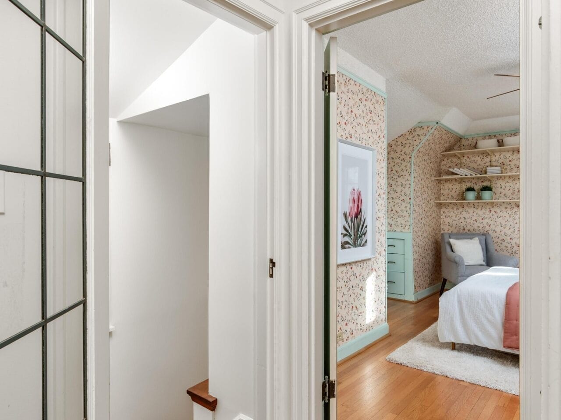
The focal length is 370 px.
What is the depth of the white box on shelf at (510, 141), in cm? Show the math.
Opposite edges: (503, 141), (519, 140)
True size ≈ 24.6 cm
Apparent size = √((519 − 503)² + (141 − 140)²) = 16 px
Distance from the camera = focal length × true size ÷ apparent size = 370 × 24.6 ÷ 16 = 568.9 cm
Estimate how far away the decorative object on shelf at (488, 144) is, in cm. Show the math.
Opposite edges: (475, 145), (498, 143)
True size ≈ 34.6 cm
Apparent size = √((498 − 475)² + (145 − 143)²) = 23 px
Distance from the camera = focal length × true size ÷ apparent size = 370 × 34.6 ÷ 23 = 556.6 cm
